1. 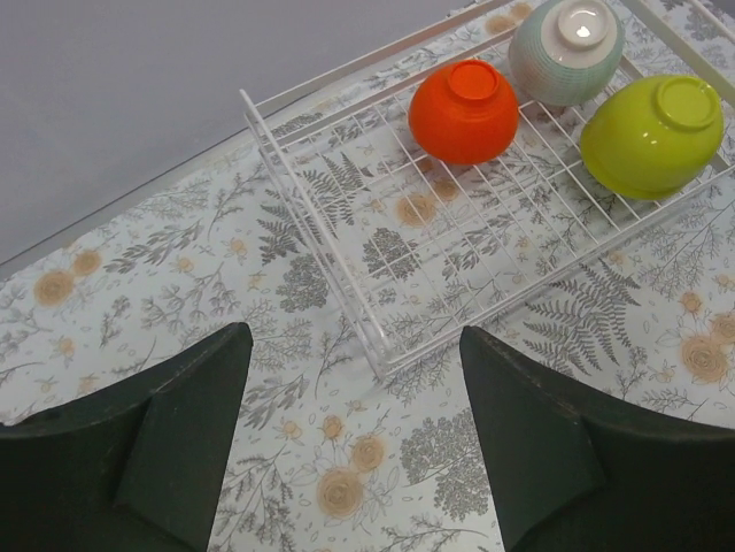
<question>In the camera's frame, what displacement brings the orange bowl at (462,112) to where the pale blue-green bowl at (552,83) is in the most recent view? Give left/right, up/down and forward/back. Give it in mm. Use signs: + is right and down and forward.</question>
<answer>+98, -41, +31</answer>
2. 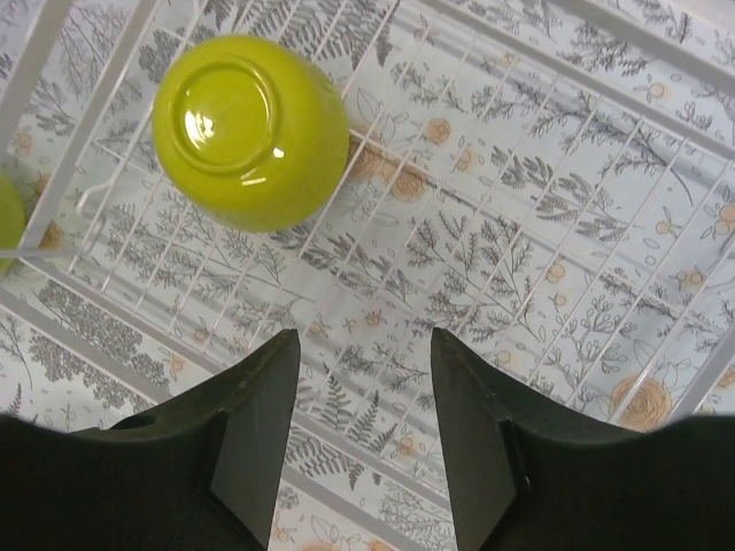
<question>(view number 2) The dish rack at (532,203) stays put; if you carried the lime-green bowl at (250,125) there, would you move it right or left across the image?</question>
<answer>right</answer>
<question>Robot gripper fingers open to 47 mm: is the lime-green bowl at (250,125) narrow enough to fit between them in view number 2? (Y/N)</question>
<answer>N</answer>
